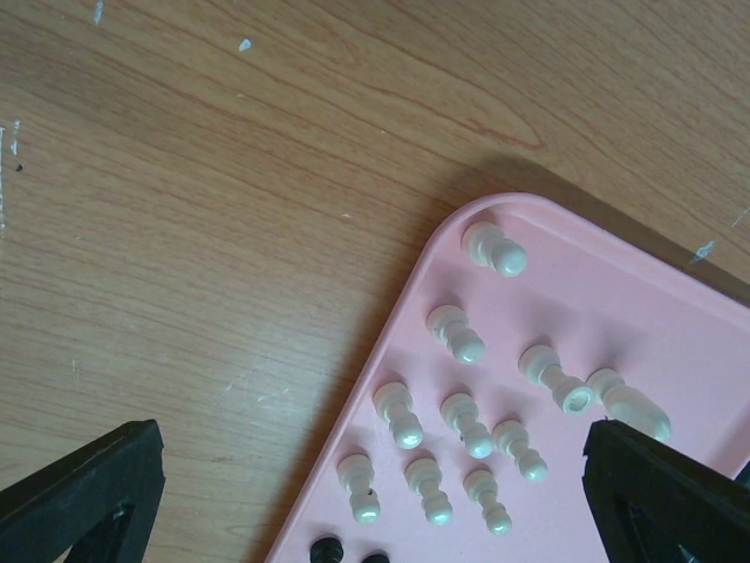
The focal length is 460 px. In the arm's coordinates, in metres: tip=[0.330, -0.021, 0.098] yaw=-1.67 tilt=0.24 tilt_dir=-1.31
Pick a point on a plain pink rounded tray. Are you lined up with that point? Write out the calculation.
Plain pink rounded tray: pixel (592, 298)
Where the gripper would land: (323, 299)
Offset right in the picture: about 0.114 m
Offset up in the picture: about -0.008 m
Picture right, in the arm's axes = (cos(yaw), sin(yaw)) = (cos(-1.67), sin(-1.67)) = (-0.099, -0.995)
Picture up, in the arm's axes = (-sin(yaw), cos(yaw)) = (0.995, -0.099)
Move = offset right * picture right + offset up * picture up = 0.114 * (-0.099, -0.995) + (-0.008) * (0.995, -0.099) = (-0.019, -0.113) m
Target = tip + move = (0.330, -0.021) + (-0.019, -0.113) = (0.311, -0.134) m
Length of the move = sqrt((-0.019)^2 + (-0.113)^2) = 0.115 m
Lined up (within 0.02 m)? 0.115 >= 0.02, so no
